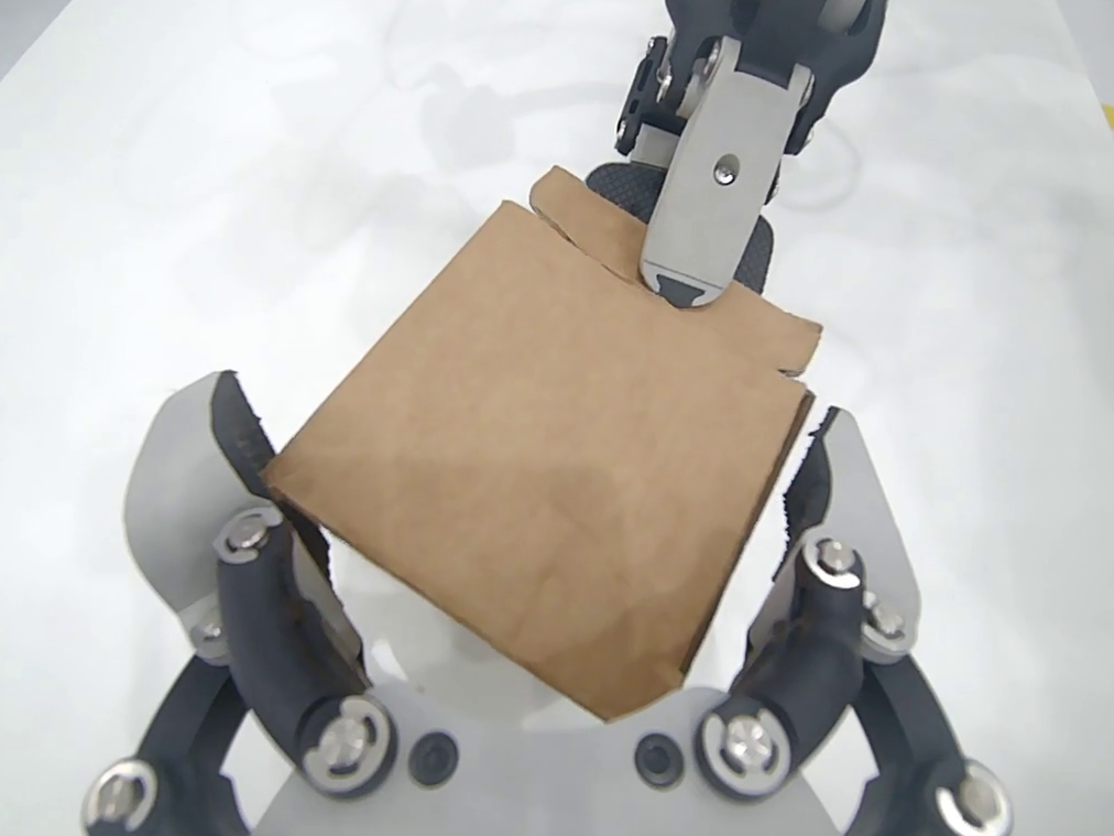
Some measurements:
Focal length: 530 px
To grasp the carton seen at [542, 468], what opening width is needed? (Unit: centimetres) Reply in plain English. The breadth of the carton seen at [542, 468] is about 7.9 cm.
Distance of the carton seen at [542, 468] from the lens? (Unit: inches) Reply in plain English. From the lens, the carton seen at [542, 468] is about 3.7 in away.
